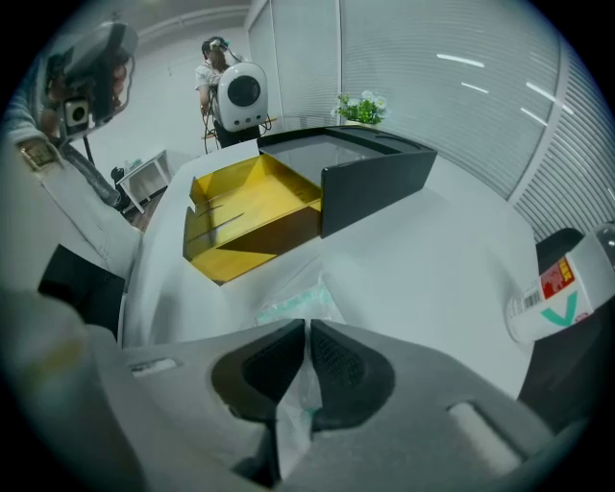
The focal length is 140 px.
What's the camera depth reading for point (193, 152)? The depth is 198.2 cm.
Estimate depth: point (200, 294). 12.9 cm.
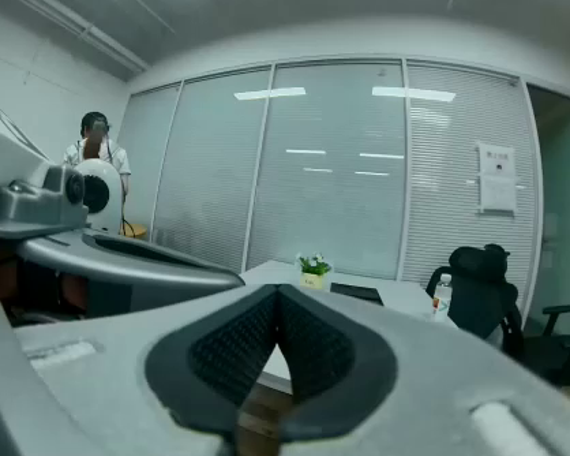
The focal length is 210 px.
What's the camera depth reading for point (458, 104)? The depth is 110.0 cm.
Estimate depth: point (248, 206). 162.7 cm.
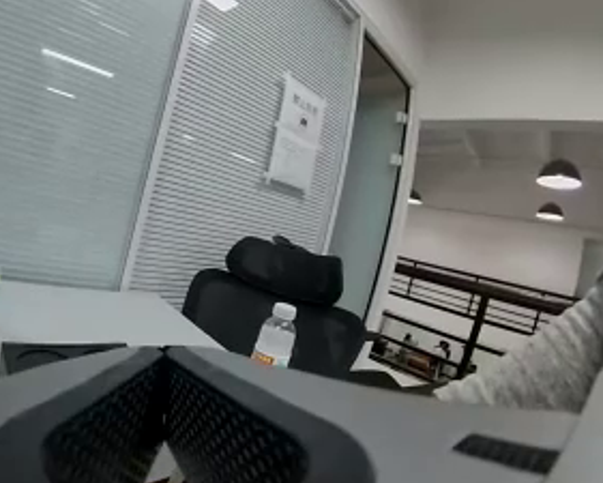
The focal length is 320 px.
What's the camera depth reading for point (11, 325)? The depth is 47.5 cm.
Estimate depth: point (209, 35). 102.5 cm.
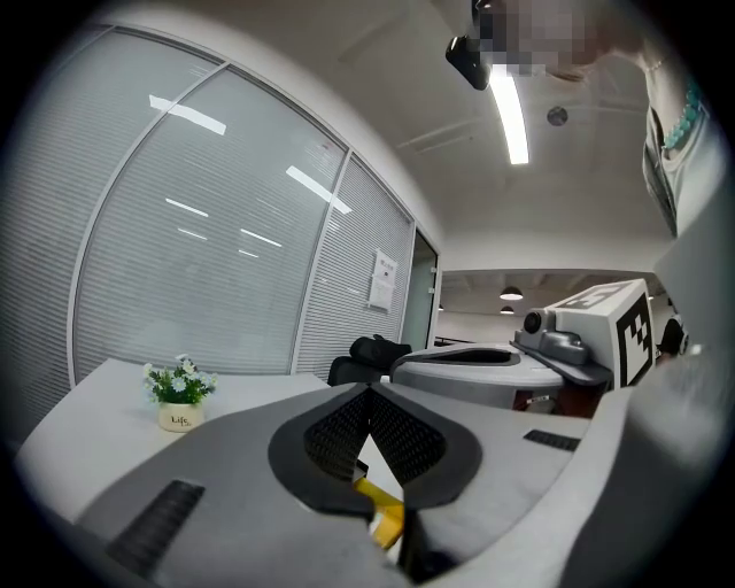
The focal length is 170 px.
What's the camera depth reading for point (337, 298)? The depth is 117.3 cm.
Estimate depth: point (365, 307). 139.7 cm.
